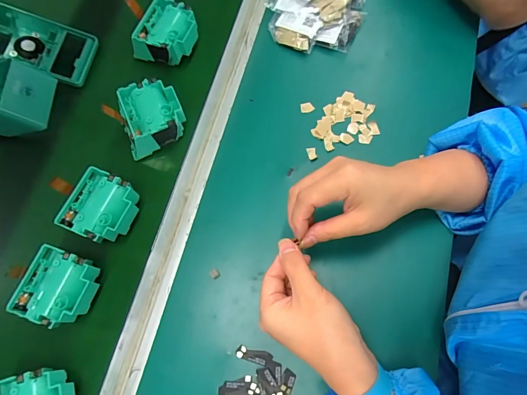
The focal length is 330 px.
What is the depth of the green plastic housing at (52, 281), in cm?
35.1
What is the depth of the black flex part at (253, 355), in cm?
34.4
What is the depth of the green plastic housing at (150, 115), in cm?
40.1
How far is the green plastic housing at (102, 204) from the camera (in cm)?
37.1
